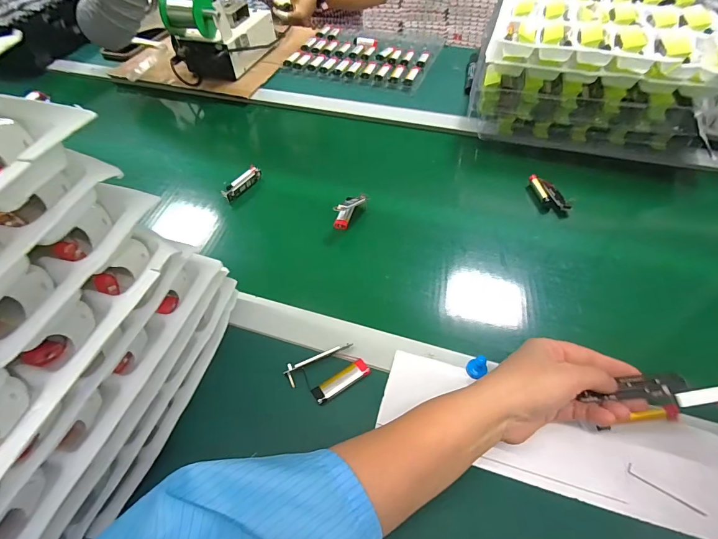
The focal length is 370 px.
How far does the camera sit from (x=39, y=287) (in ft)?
0.636

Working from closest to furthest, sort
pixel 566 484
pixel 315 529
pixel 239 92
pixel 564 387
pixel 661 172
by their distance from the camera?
1. pixel 315 529
2. pixel 564 387
3. pixel 566 484
4. pixel 661 172
5. pixel 239 92

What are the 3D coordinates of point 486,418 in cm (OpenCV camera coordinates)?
(8.7, 10.2, 25.0)

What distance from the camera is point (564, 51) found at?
502 mm

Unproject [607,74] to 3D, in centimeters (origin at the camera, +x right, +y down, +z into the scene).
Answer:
(34.7, -27.2, 51.0)

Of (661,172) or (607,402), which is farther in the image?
(661,172)

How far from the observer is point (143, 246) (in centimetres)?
24.4

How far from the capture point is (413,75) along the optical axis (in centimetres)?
69.7

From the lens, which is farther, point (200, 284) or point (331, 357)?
point (331, 357)

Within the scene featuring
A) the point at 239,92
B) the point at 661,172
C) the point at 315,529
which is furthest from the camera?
the point at 239,92

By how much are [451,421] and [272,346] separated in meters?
0.185

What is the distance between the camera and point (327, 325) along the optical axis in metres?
0.379

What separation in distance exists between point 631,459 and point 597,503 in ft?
0.153

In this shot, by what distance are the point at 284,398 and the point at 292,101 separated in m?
0.564

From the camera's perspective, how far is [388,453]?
24.6 cm

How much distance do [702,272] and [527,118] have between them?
18.67 inches

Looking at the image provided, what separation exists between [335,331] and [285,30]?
83.7 centimetres

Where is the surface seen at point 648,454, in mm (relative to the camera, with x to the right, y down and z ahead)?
(232, 148, 294)

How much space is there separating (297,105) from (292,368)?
0.543 meters

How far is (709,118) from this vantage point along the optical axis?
55.8cm

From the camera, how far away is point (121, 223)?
0.697 feet

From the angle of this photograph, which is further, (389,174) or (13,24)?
(389,174)

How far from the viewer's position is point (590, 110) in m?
0.538
